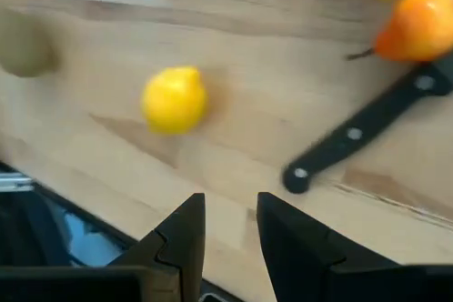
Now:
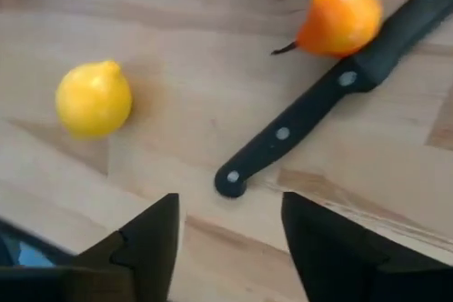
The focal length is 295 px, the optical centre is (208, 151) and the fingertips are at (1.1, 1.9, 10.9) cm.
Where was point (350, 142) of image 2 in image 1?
[422, 145]
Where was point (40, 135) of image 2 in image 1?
[116, 133]
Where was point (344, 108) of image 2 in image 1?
[418, 111]
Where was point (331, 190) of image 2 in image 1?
[399, 191]
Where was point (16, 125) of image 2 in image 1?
[96, 123]
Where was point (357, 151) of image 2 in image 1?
[430, 154]
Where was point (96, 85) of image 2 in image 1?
[179, 88]
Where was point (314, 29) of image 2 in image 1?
[395, 36]
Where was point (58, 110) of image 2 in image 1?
[142, 111]
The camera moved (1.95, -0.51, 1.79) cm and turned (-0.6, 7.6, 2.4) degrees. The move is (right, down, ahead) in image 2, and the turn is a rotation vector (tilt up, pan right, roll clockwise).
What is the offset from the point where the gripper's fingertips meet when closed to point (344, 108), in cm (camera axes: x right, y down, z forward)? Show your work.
In image 1: (418, 111)
Lens distortion: small, but the shift is too small to rely on once the turn is undone
Estimated depth ~ 14.8 cm
Right of the camera = (x - centre x) * depth / focal length = (344 - 208) * 14.8 / 295 = 6.8 cm
Down from the camera = (y - centre y) * depth / focal length = (108 - 151) * 14.8 / 295 = -2.2 cm
Offset = (right, down, depth) - fingertips = (6.8, -2.2, 14.8) - (1.1, 1.9, 10.9) = (5.7, -4.1, 3.9) cm
Would closing now pinch that exact spot? no
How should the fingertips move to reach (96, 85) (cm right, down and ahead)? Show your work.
In image 1: (179, 88)
Lens distortion: small
With the camera's turn undone = (179, 88) rotated by (0.6, -7.6, -2.4) degrees = (136, 85)
Shift in x = 136 - 96 = 40 px
Pixels from centre = 136 - 208 = -72 px
Depth = (focal length * move right - pixels from centre * move ahead) / shift = (295 * 1.95 - (-72) * 1.79) / 40 = (575.25 - (-128.88)) / 40 = 704.13 / 40 = 17.6 cm
Right of the camera = (x - centre x) * depth / focal length = (96 - 208) * 17.6 / 295 = -6.7 cm
Down from the camera = (y - centre y) * depth / focal length = (85 - 151) * 17.6 / 295 = -3.9 cm
Offset = (right, down, depth) - fingertips = (-6.7, -3.9, 17.6) - (1.1, 1.9, 10.9) = (-7.8, -5.8, 6.7) cm
Would closing now pinch that exact spot? no
